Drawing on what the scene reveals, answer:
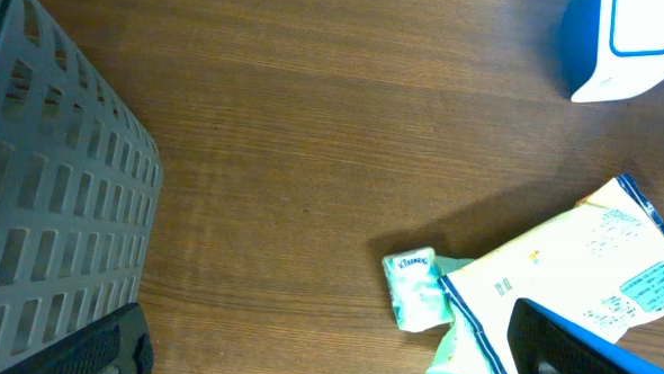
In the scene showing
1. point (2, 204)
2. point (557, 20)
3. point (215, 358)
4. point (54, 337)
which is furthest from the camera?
point (557, 20)

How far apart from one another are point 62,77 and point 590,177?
19.73 inches

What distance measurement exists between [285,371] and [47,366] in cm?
33.7

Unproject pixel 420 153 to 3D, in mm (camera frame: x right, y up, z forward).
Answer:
(100, 38, 416)

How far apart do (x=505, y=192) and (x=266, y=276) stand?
0.926 feet

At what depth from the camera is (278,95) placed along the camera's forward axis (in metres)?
0.42

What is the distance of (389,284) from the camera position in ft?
1.20

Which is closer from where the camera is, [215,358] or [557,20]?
[215,358]

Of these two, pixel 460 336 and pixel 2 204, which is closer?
pixel 2 204

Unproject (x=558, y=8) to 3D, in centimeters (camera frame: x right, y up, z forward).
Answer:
(28.6, 22.5, 46.0)

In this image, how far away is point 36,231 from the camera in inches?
7.41

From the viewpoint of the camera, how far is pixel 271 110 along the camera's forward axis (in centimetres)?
41.7

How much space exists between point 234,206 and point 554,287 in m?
0.33

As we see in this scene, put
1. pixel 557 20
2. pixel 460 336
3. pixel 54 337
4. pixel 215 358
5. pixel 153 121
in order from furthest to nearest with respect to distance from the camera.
pixel 557 20, pixel 153 121, pixel 215 358, pixel 460 336, pixel 54 337

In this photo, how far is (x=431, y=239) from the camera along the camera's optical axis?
0.40 metres

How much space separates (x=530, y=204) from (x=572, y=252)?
0.08 meters

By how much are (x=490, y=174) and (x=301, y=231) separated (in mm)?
224

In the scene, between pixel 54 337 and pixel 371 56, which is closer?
pixel 54 337

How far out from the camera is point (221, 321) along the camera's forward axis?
0.37 metres

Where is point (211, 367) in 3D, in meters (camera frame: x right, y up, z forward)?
(-0.122, -0.182, 0.363)

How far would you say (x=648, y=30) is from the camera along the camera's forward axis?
375 mm

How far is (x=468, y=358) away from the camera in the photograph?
0.34 metres

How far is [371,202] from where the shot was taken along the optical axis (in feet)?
1.32
